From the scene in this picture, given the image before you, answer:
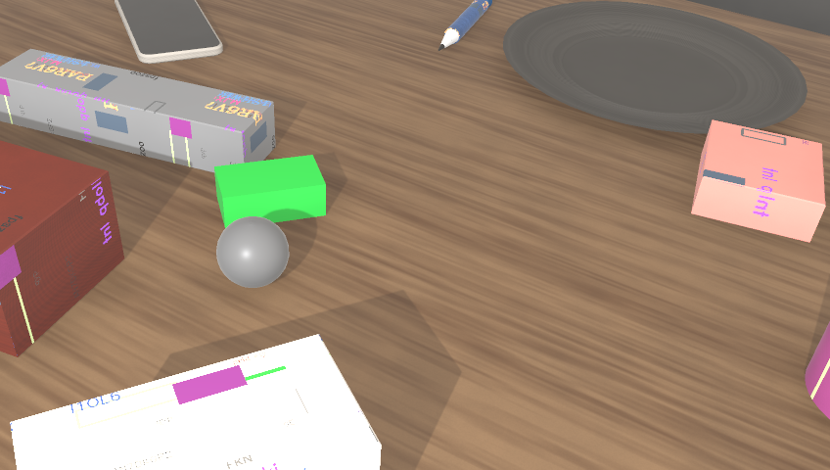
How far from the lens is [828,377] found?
16.14 inches

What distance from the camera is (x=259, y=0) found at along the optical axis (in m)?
0.806

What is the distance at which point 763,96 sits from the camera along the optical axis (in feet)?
2.245

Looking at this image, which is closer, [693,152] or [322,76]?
[693,152]

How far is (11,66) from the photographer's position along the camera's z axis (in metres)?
0.588

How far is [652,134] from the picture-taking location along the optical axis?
0.644 meters

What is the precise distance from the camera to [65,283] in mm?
440

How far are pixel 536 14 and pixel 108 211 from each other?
0.468m

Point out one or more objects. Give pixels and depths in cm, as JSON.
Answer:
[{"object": "ball", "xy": [253, 252], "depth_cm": 44.8}]

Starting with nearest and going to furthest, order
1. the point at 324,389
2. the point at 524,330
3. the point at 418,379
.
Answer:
the point at 324,389, the point at 418,379, the point at 524,330

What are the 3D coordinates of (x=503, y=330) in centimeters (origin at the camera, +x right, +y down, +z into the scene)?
(4.8, 5.2, 45.8)

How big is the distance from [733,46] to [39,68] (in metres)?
0.581

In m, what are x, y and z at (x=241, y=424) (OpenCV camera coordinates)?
(-0.063, 0.069, 0.306)

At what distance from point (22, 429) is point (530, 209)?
1.133 feet

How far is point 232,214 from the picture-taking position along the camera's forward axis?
51.0 cm

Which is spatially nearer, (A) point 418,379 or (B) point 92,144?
(A) point 418,379

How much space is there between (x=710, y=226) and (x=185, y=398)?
1.219 feet

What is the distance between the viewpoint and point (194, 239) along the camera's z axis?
0.505 metres
